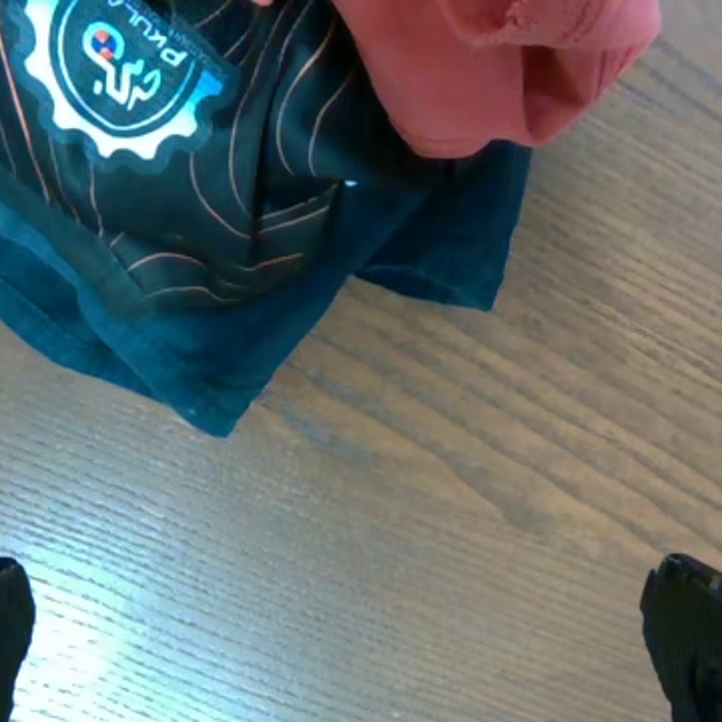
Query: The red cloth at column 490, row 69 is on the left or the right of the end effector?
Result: right
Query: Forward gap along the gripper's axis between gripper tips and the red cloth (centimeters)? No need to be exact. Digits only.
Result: 10
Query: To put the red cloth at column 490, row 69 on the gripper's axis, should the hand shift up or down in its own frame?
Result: up
